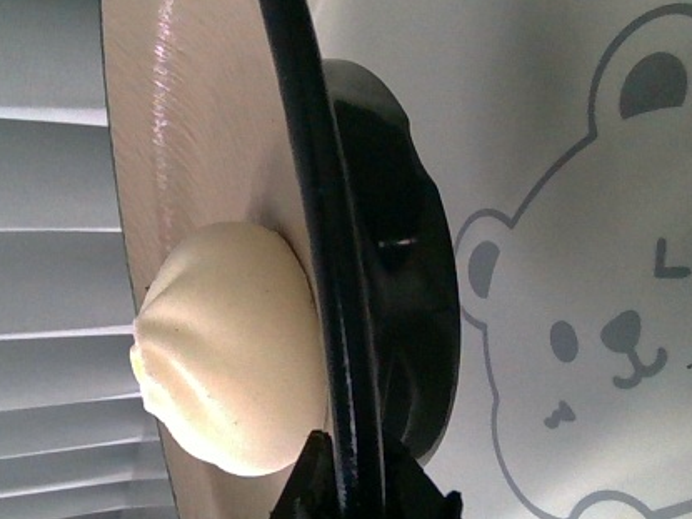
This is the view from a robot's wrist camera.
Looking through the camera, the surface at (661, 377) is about 13.8 centimeters away.
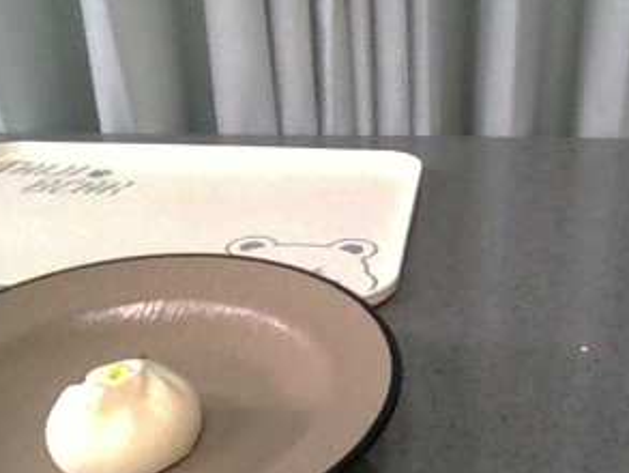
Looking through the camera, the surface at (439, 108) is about 80.3 centimeters away.
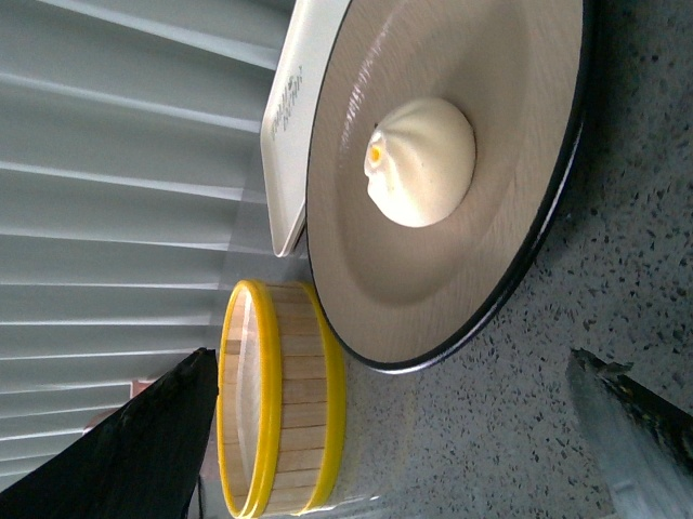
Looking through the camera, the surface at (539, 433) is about 16.6 centimeters away.
